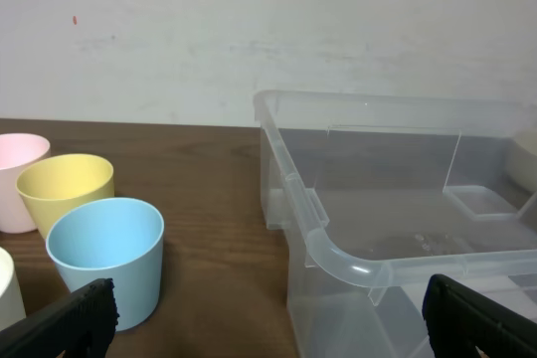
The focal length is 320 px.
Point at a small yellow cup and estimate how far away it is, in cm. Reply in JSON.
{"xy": [64, 182], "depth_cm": 31.3}
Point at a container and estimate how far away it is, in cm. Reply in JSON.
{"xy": [399, 204], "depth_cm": 43.4}
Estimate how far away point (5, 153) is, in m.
0.336
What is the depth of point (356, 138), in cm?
42.4
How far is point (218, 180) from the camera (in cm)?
45.2
